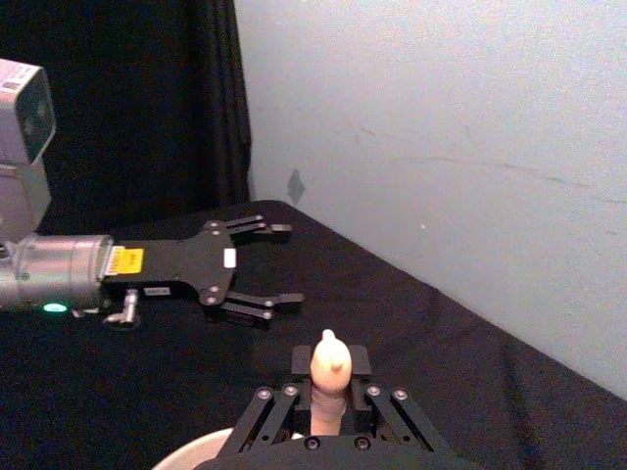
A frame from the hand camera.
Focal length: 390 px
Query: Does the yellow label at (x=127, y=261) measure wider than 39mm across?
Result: No.
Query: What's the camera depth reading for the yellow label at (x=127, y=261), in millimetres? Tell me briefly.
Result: Its depth is about 295mm.
